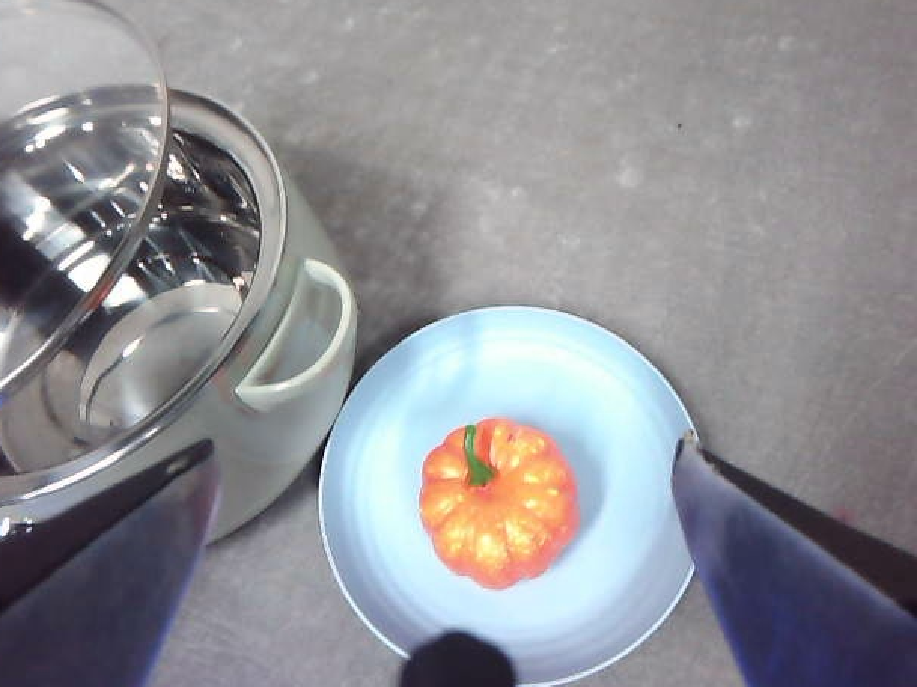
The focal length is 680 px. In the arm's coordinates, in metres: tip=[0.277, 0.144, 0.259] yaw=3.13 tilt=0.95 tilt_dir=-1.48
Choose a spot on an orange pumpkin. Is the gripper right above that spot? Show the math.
Orange pumpkin: at (497, 500)
Where the gripper would land: (507, 640)
Offset right in the picture: about 0.000 m
Offset up in the picture: about 0.051 m
Picture right, in the arm's axes = (cos(yaw), sin(yaw)) = (cos(3.13), sin(3.13)) = (-1.000, 0.012)
Picture up, in the arm's axes = (-sin(yaw), cos(yaw)) = (-0.012, -1.000)
Move = offset right * picture right + offset up * picture up = 0.000 * (-1.000, 0.012) + 0.051 * (-0.012, -1.000) = (-0.001, -0.051) m
Target = tip + move = (0.277, 0.144) + (-0.001, -0.051) = (0.276, 0.093) m
Length of the move = sqrt((-0.001)^2 + (-0.051)^2) = 0.051 m
Lined up (within 0.02 m)? 0.051 >= 0.02, so no
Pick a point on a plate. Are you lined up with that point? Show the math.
Plate: at (541, 366)
Where the gripper would land: (507, 640)
Offset right in the picture: about 0.025 m
Offset up in the picture: about 0.143 m
Picture right, in the arm's axes = (cos(yaw), sin(yaw)) = (cos(3.13), sin(3.13)) = (-1.000, 0.012)
Picture up, in the arm's axes = (-sin(yaw), cos(yaw)) = (-0.012, -1.000)
Move = offset right * picture right + offset up * picture up = 0.025 * (-1.000, 0.012) + 0.143 * (-0.012, -1.000) = (-0.027, -0.143) m
Target = tip + move = (0.277, 0.144) + (-0.027, -0.143) = (0.250, 0.001) m
Length of the move = sqrt((-0.027)^2 + (-0.143)^2) = 0.146 m
Lined up (within 0.02 m)? 0.146 >= 0.02, so no
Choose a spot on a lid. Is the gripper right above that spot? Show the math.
Lid: at (32, 219)
Where the gripper would land: (507, 640)
Offset right in the picture: about -0.257 m
Offset up in the picture: about 0.208 m
Picture right, in the arm's axes = (cos(yaw), sin(yaw)) = (cos(3.13), sin(3.13)) = (-1.000, 0.012)
Picture up, in the arm's axes = (-sin(yaw), cos(yaw)) = (-0.012, -1.000)
Move = offset right * picture right + offset up * picture up = -0.257 * (-1.000, 0.012) + 0.208 * (-0.012, -1.000) = (0.255, -0.211) m
Target = tip + move = (0.277, 0.144) + (0.255, -0.211) = (0.532, -0.067) m
Length of the move = sqrt(0.255^2 + (-0.211)^2) = 0.331 m
Lined up (within 0.02 m)? 0.331 >= 0.02, so no
